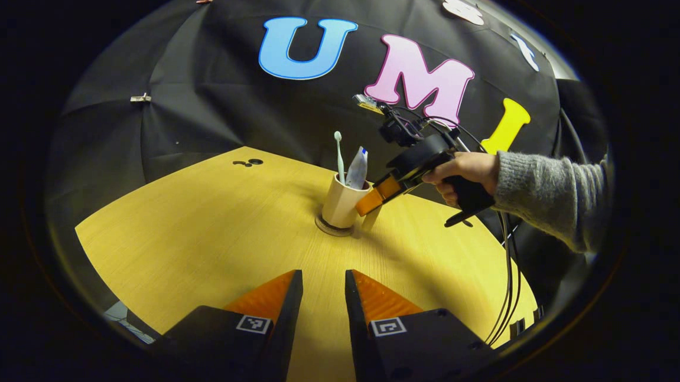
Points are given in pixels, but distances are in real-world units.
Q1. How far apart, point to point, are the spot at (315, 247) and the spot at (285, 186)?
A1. The Euclidean distance from the spot at (315, 247) to the spot at (285, 186) measures 245 mm.

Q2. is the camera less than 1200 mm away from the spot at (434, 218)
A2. Yes

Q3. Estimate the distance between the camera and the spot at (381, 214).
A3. The depth of the spot at (381, 214) is 523 mm.

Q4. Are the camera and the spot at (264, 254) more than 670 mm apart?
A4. No

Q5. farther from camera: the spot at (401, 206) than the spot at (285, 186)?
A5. Yes

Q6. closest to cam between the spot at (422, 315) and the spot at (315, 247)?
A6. Of the spot at (422, 315) and the spot at (315, 247), the lower depth value goes to the spot at (422, 315).

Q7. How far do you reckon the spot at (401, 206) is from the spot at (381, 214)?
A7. From the spot at (401, 206) to the spot at (381, 214) it is 125 mm.

